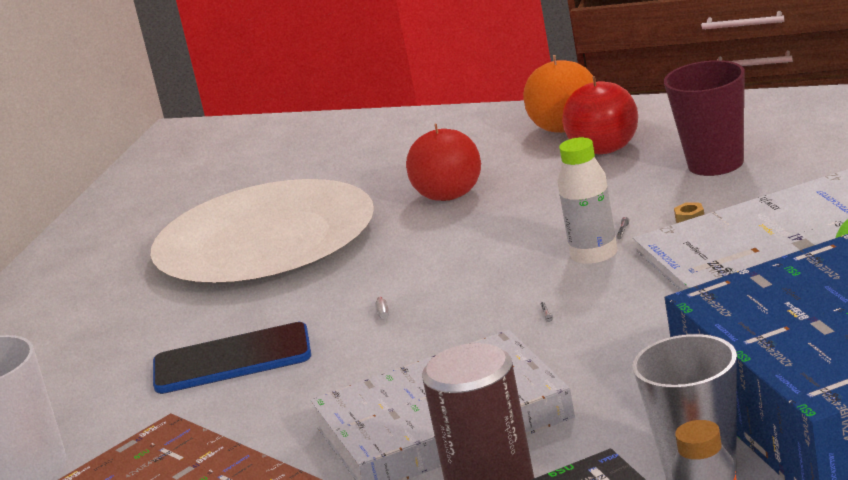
In this image, the depth of the cup at column 688, row 399 is roughly 1.42 m.
The depth of the nut at column 688, row 211 is 1.88 m.
When point column 469, row 94 and the plate at column 262, row 230 are compared by distance to the camera, the closer is the plate at column 262, row 230.
Ranking point column 589, row 238 and point column 785, row 292 by depth, the farther comes out as point column 589, row 238.
